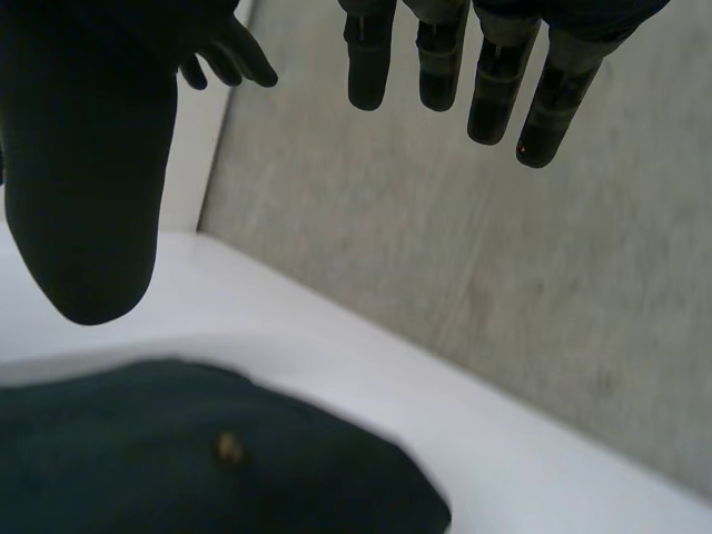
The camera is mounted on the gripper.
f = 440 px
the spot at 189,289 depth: 62.8 centimeters.
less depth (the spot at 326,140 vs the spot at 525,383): The spot at 525,383.
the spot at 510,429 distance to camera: 50.7 centimeters.
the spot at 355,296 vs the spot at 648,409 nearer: The spot at 648,409.
